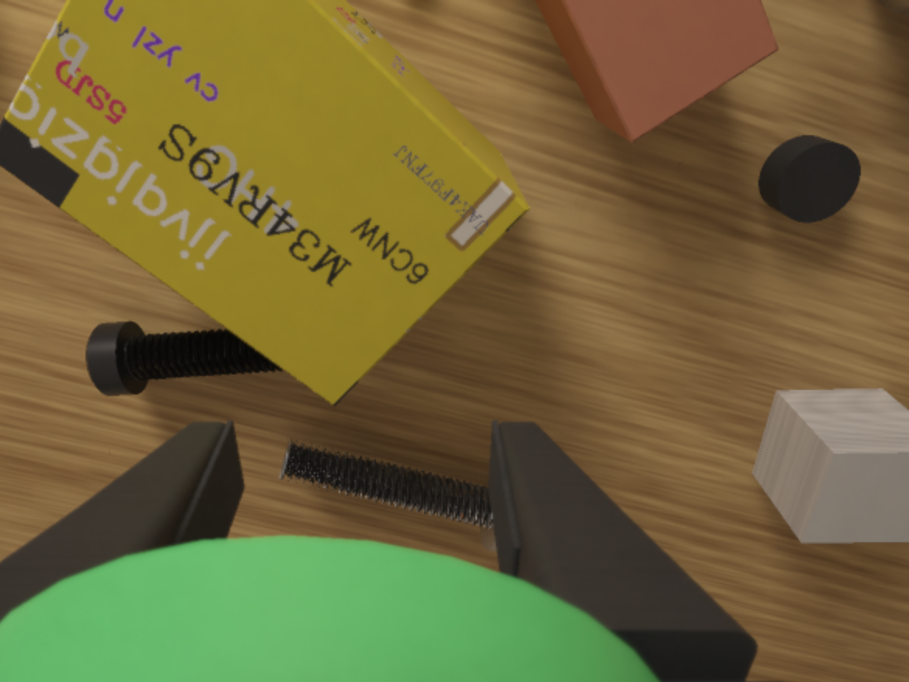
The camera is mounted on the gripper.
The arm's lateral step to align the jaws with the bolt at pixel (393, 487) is 0.1cm to the right.
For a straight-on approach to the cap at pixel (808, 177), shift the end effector 12.1cm to the right and 2.5cm up.
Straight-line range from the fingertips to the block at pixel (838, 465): 16.9cm.
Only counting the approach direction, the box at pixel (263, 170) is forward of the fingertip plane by 4.6cm.
